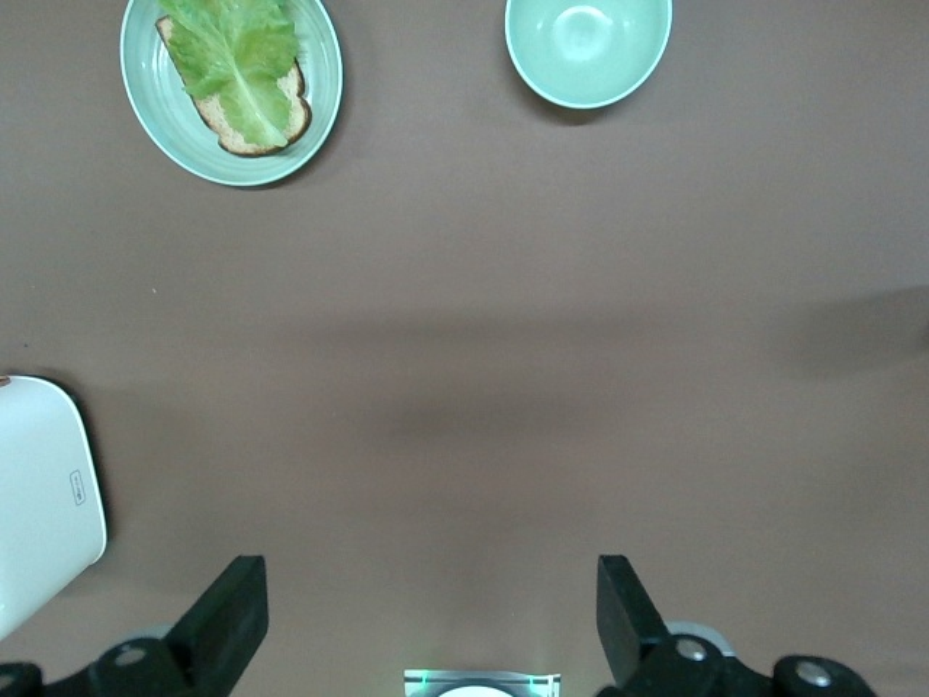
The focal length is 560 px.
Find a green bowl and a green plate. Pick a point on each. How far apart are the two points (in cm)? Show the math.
Green bowl: pixel (585, 54), depth ≈ 49.9 cm
Green plate: pixel (166, 112), depth ≈ 52.1 cm
Gap across the image ≈ 38.9 cm
Depth gap = 52.1 - 49.9 = 2.2 cm
Total distance = √(gap across the image² + depth gap²) = √(38.9² + 2.2²) = 39.0 cm
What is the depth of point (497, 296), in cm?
57.0
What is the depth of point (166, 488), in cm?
64.1
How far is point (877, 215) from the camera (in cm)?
53.6
